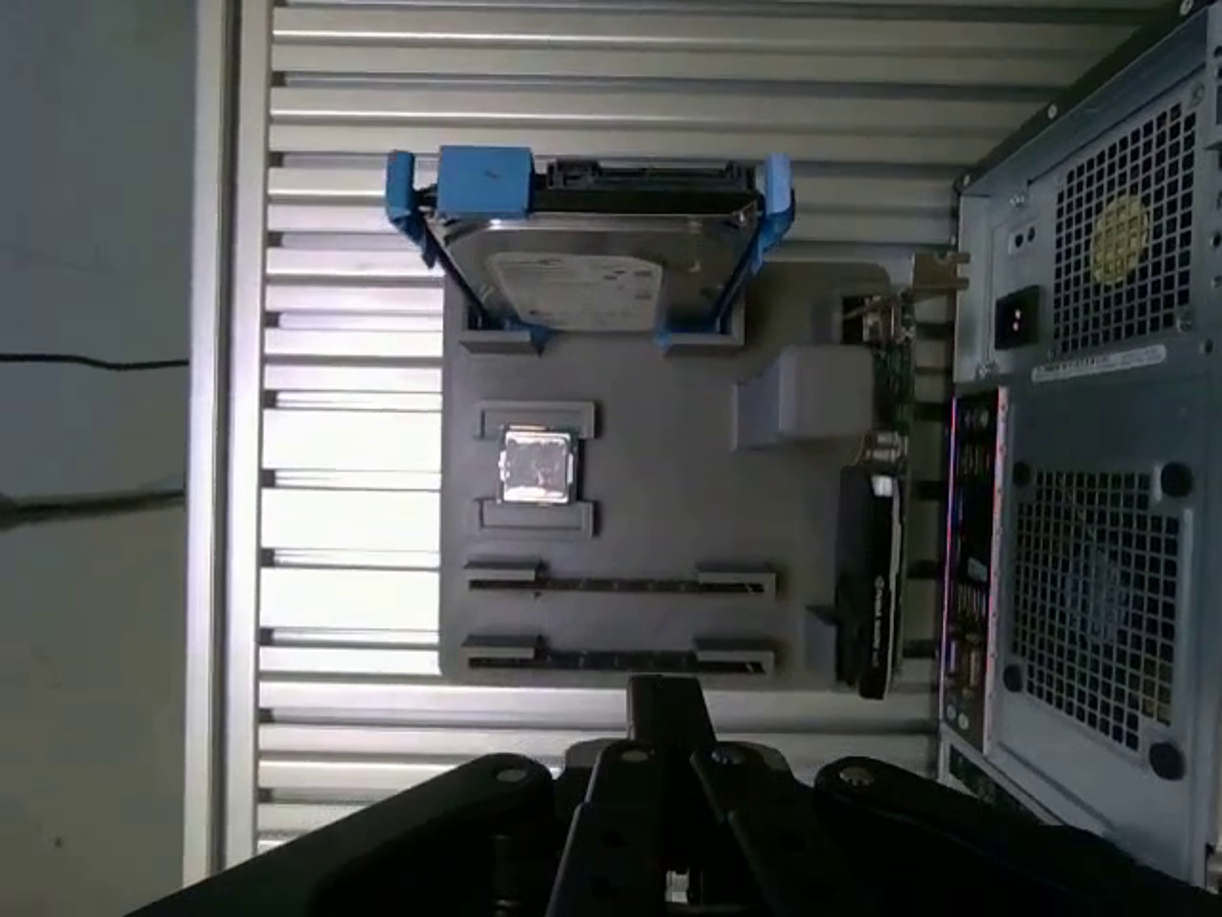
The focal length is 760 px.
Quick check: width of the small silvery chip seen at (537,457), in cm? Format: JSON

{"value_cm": 3.5}

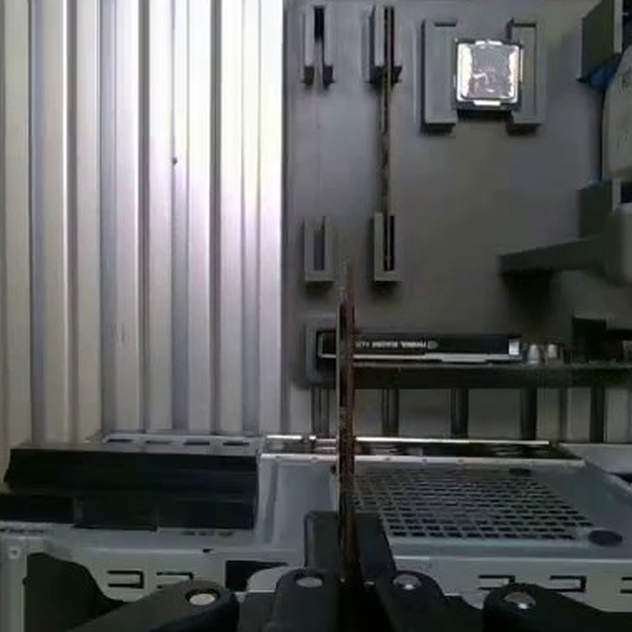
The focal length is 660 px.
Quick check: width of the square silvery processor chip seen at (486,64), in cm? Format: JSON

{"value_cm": 3.4}

